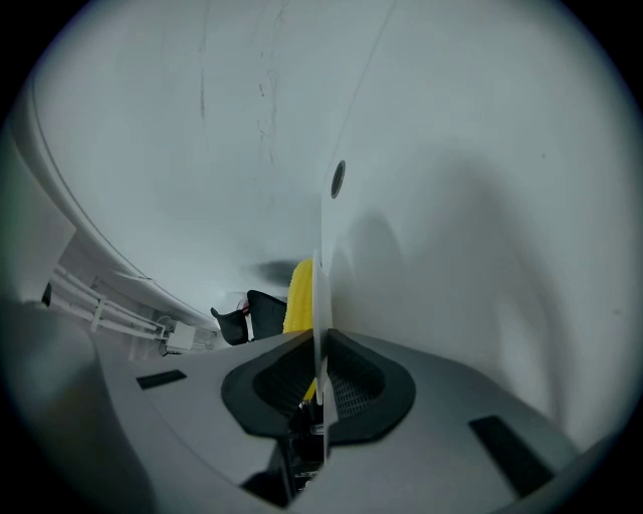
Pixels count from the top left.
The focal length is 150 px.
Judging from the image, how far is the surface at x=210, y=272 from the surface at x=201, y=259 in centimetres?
15.4 cm

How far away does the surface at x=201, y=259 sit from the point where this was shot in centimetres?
69.7 cm

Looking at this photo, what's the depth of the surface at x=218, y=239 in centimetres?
56.9 cm

